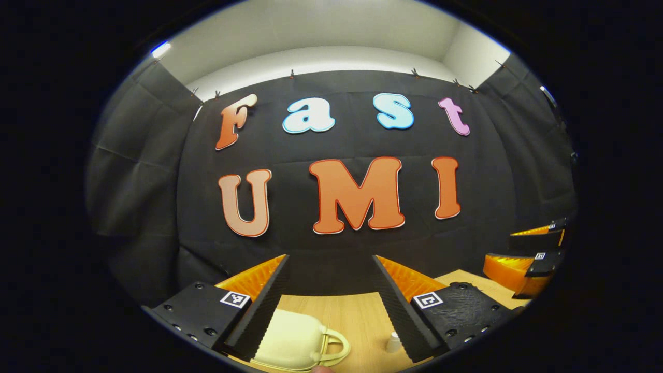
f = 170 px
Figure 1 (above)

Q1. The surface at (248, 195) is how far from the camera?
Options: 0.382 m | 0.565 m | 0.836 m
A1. 0.565 m

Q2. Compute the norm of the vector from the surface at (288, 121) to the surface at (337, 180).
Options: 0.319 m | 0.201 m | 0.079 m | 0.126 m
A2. 0.319 m

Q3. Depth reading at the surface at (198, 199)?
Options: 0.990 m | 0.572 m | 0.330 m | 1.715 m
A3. 0.572 m

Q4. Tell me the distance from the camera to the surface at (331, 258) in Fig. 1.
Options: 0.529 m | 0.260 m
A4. 0.529 m

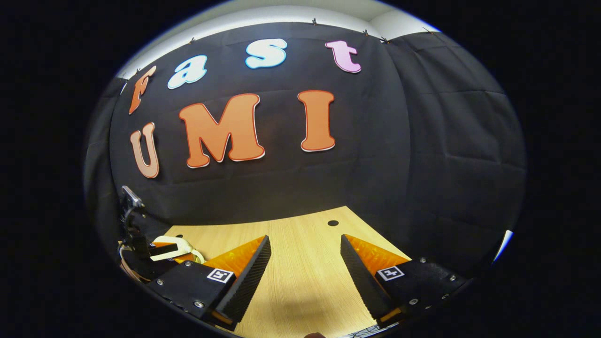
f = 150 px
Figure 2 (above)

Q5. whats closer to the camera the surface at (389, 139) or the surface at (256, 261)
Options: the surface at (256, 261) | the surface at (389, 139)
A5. the surface at (256, 261)

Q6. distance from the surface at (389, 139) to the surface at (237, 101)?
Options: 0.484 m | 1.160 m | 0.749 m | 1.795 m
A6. 0.749 m

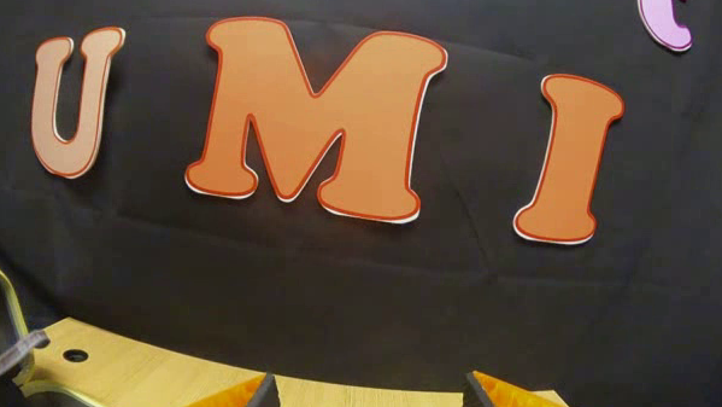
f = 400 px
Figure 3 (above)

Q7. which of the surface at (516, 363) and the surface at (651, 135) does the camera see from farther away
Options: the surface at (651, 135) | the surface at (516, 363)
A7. the surface at (516, 363)

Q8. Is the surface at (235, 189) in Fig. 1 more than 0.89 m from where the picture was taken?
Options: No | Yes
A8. No

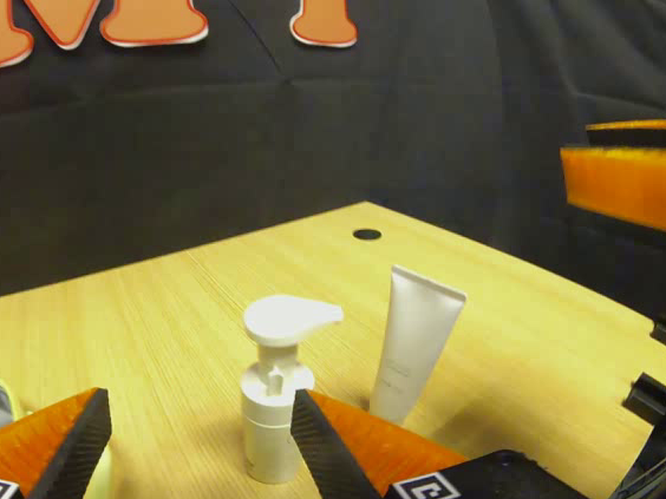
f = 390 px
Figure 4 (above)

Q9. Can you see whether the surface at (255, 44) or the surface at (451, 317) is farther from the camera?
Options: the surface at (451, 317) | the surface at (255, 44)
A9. the surface at (255, 44)

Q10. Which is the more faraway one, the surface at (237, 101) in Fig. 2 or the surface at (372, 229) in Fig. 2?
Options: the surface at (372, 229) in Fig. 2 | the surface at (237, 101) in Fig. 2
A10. the surface at (372, 229) in Fig. 2

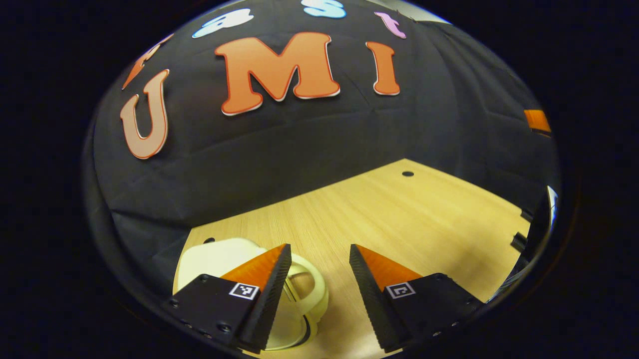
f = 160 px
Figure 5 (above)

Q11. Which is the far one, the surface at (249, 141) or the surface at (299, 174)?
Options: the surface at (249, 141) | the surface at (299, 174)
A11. the surface at (299, 174)

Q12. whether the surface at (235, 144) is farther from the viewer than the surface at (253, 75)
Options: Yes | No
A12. Yes

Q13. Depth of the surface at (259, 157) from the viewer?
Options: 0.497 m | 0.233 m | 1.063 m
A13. 0.497 m

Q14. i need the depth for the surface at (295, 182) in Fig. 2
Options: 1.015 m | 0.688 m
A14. 0.688 m

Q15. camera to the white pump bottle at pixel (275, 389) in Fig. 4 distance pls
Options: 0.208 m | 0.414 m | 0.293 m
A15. 0.208 m

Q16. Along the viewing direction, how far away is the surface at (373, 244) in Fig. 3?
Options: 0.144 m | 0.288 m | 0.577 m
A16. 0.577 m

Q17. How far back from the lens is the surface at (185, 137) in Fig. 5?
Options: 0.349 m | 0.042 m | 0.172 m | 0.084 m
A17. 0.349 m

